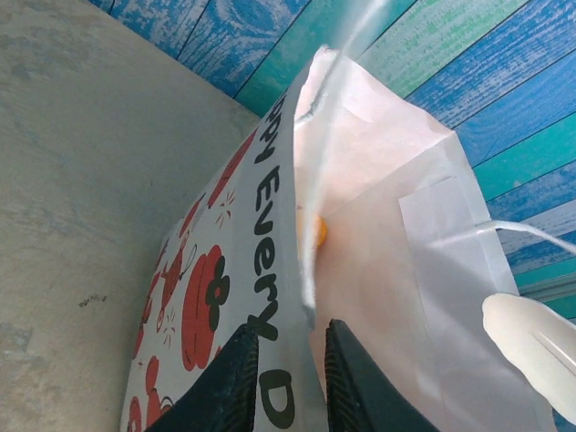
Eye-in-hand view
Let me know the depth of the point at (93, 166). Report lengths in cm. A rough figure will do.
35cm.
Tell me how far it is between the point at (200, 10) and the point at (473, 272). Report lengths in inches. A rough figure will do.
17in.
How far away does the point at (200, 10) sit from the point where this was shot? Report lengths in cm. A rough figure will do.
45cm.
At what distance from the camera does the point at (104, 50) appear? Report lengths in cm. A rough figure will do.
42cm.
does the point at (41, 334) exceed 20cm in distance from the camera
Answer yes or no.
Yes.
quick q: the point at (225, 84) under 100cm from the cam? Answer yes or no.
Yes.
